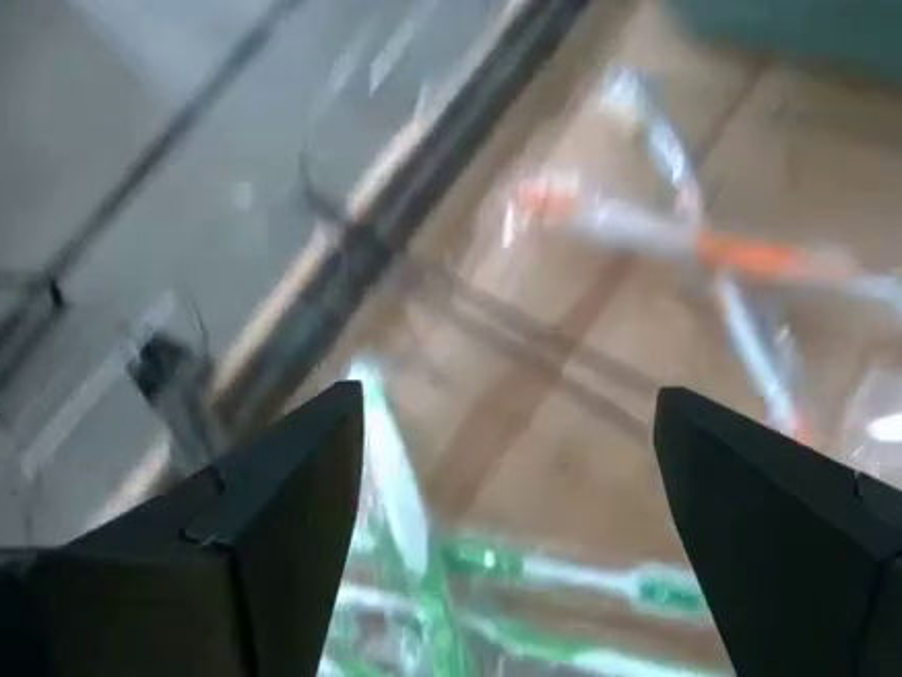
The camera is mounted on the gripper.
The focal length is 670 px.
- Along the direction of approach, how far does the toothbrush at (659, 587) lie ahead of the tips in mm? Number only.
= 82
- What move in the plane normal to the approach direction makes the tool tip face the toothbrush at (659, 587) head-on in mm?
= right: 59, then down: 108
